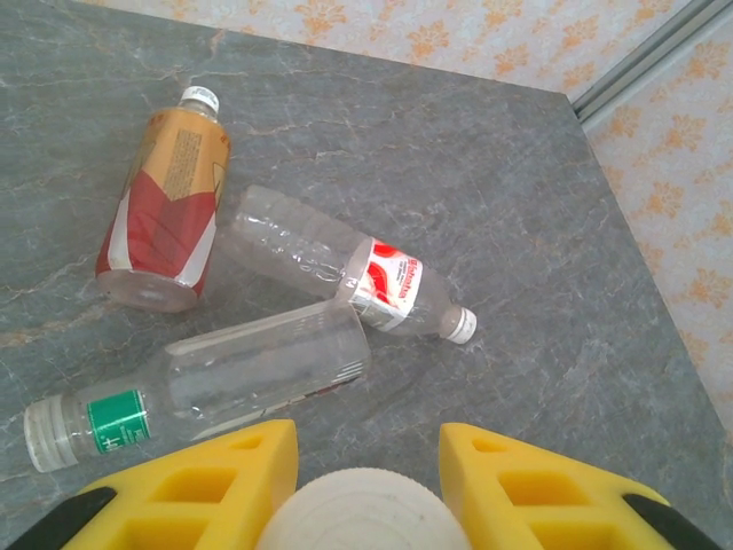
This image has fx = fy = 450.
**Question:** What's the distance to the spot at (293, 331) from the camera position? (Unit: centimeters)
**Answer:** 29.8 centimeters

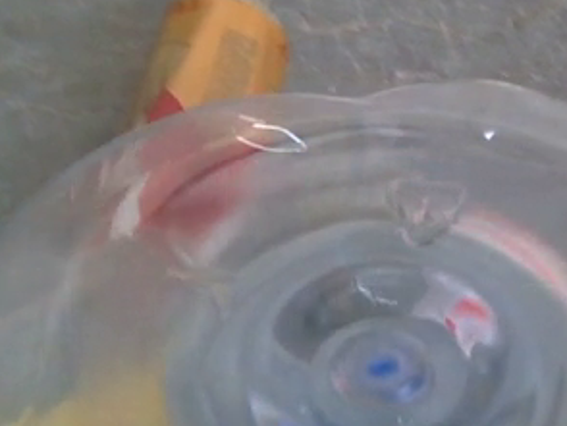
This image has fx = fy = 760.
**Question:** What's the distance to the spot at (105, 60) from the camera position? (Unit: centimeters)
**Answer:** 38.6 centimeters

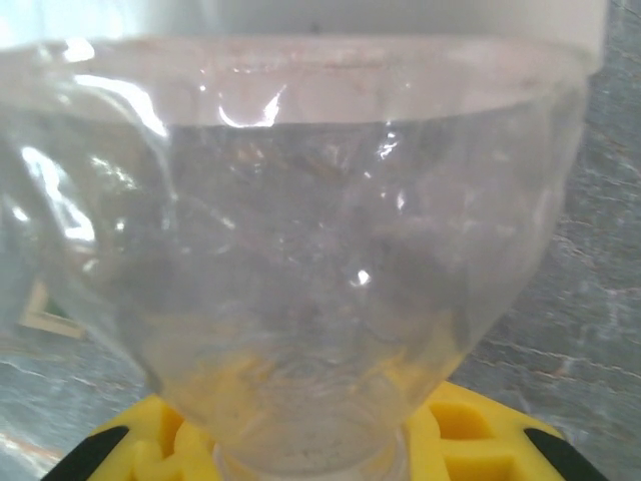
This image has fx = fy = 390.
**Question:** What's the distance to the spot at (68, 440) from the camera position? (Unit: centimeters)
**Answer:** 17.2 centimeters

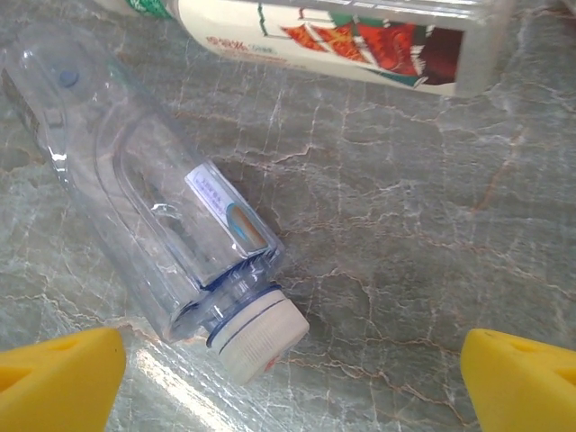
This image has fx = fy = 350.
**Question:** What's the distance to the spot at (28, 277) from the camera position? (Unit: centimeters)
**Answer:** 19.2 centimeters

